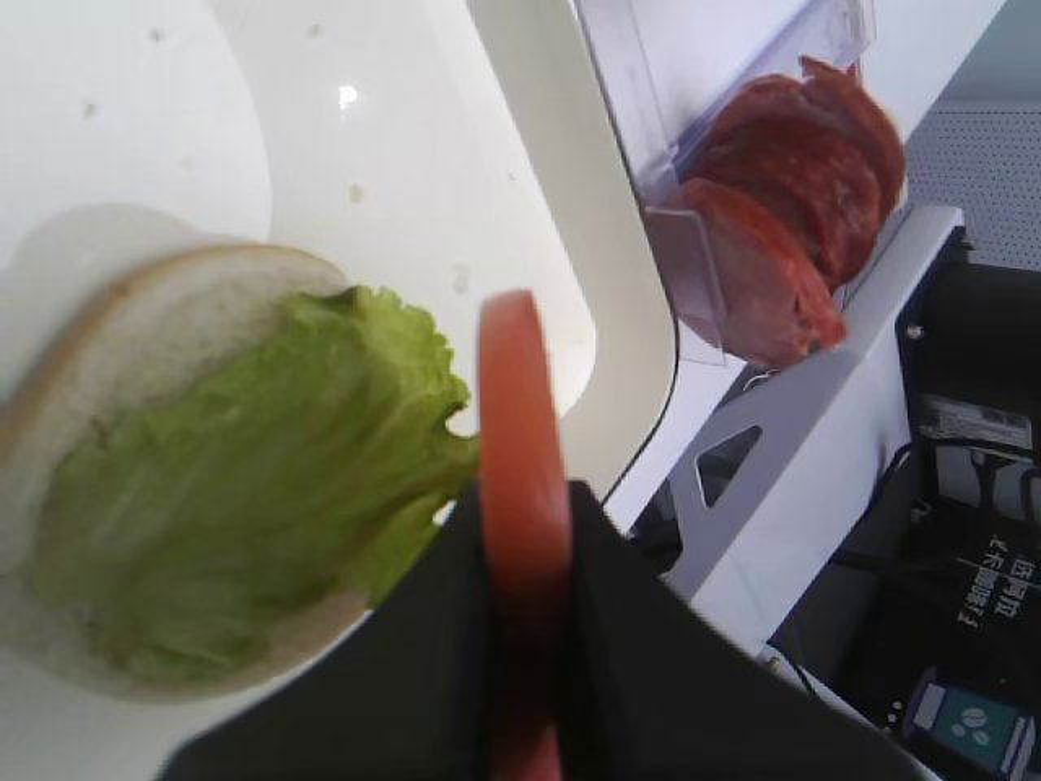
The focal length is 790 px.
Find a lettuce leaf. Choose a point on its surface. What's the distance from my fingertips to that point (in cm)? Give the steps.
Where the fingertips would meet: pixel (529, 536), depth ≈ 12.1 cm
Lettuce leaf: pixel (257, 495), depth ≈ 14.7 cm
Ahead = object depth − fingertip depth = 14.7 − 12.1 = 2.6 cm
Right of the fingertips ≈ -5.0 cm
Down from the fingertips ≈ -0.2 cm
Straight-line distance = √(ahead² + right² + down²) = √(2.6² + (-5.0)² + (-0.2)²) = 5.6 cm
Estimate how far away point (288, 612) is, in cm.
14.9
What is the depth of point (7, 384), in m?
0.13
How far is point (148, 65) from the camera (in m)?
0.14
